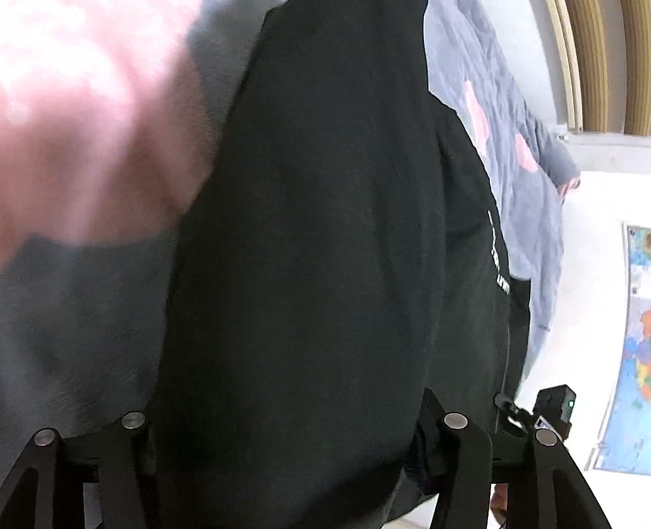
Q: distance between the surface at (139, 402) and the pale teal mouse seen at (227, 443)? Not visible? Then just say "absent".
absent
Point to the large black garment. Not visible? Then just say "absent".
(314, 226)
